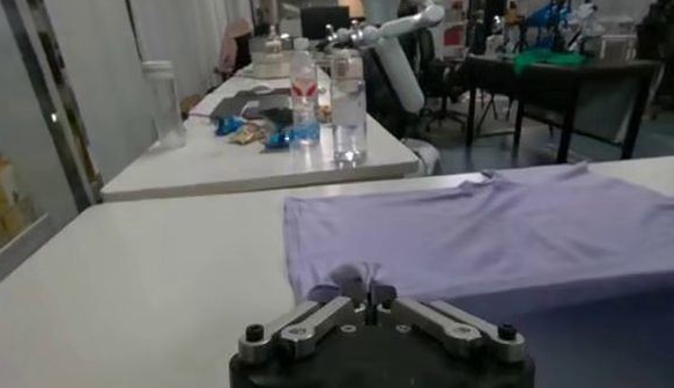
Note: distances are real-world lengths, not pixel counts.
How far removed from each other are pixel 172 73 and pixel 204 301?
0.675 m

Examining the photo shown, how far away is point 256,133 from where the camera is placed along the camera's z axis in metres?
0.935

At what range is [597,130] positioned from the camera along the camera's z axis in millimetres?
2515

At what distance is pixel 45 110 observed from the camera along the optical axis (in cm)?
171.3

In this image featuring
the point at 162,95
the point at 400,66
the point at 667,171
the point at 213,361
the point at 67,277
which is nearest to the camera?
the point at 213,361

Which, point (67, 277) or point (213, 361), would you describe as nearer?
point (213, 361)

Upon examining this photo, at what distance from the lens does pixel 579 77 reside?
2.071 meters

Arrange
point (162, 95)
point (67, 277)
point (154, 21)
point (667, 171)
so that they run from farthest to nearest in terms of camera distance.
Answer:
1. point (154, 21)
2. point (162, 95)
3. point (667, 171)
4. point (67, 277)

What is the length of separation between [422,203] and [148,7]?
327.4cm

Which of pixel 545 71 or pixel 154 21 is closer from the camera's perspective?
pixel 545 71

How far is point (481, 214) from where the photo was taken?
0.500m

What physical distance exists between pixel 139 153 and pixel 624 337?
2.870 metres

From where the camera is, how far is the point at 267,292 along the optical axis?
0.391m

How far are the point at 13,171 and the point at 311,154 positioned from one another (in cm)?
52.1

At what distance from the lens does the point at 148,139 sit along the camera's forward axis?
2.828 meters

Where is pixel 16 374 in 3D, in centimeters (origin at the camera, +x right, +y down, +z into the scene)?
(-26.0, 14.6, 31.1)

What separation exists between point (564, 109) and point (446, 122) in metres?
1.979

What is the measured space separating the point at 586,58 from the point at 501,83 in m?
0.535

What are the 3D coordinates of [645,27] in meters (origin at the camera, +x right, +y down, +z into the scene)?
(3.495, -1.881, 4.223)

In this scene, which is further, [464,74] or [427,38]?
[427,38]

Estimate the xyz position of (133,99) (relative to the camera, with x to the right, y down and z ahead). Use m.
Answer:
(-1.389, -0.645, 2.620)

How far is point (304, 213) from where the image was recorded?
0.533 m

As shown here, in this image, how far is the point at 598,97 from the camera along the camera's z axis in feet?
8.050
